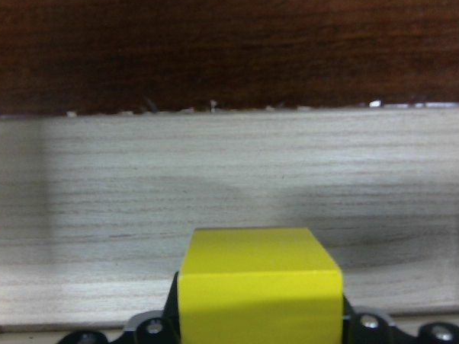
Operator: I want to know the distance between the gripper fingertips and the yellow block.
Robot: 5.4 centimetres
